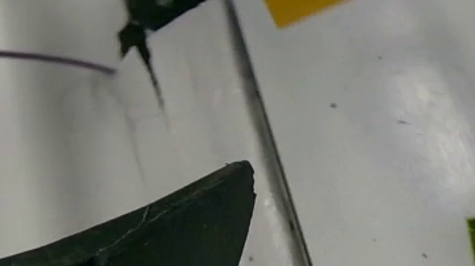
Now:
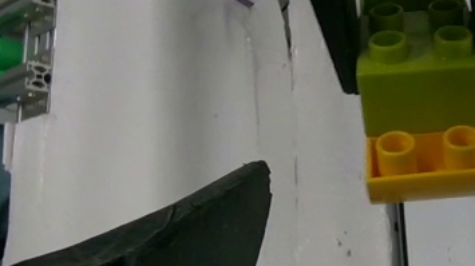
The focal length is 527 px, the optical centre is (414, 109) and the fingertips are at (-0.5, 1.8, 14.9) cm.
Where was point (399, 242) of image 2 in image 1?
[297, 237]
